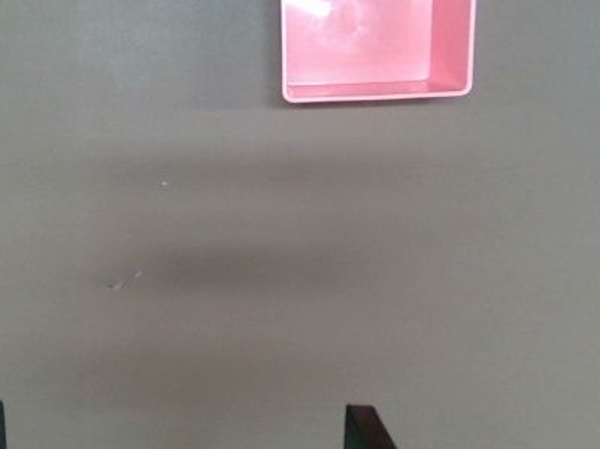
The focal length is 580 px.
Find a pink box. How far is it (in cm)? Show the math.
Pixel: (381, 23)
Edge pixels: (280, 26), (474, 20)
Apparent size = √((474 − 280)² + (26 − 20)²) = 194 px
True size ≈ 15.3 cm
Depth = focal length × true size / apparent size = 580 × 15.3 / 194 = 45.7 cm
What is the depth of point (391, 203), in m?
0.532
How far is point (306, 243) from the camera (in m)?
0.540
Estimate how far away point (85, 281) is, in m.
0.549
